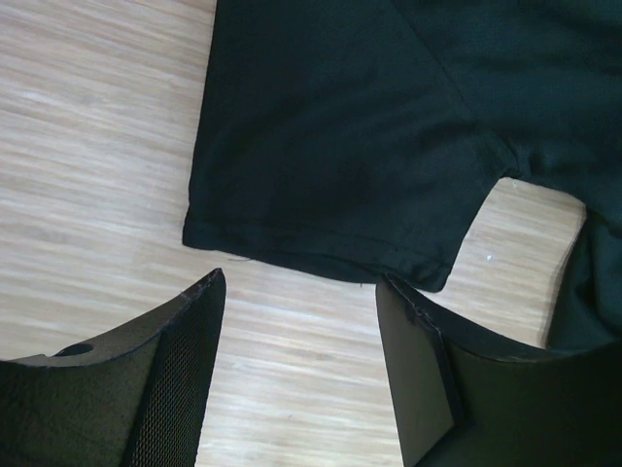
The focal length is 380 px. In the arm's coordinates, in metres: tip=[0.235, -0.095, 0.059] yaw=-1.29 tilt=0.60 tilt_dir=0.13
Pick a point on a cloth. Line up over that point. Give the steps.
Cloth: pixel (363, 122)
Where the gripper would land: (294, 245)
Error right in the picture: about 0.034 m
Error up in the picture: about 0.061 m
Picture right, in the arm's axes = (cos(yaw), sin(yaw)) = (cos(-1.29), sin(-1.29)) = (0.277, -0.961)
Picture up, in the arm's axes = (-sin(yaw), cos(yaw)) = (0.961, 0.277)
Move = error right * picture right + error up * picture up = 0.034 * (0.277, -0.961) + 0.061 * (0.961, 0.277) = (0.068, -0.016) m
New position = tip + move = (0.235, -0.095) + (0.068, -0.016) = (0.303, -0.111) m
Length of the move = sqrt(0.068^2 + (-0.016)^2) = 0.070 m
Already lined up (within 0.02 m)? 0.070 >= 0.02, so no
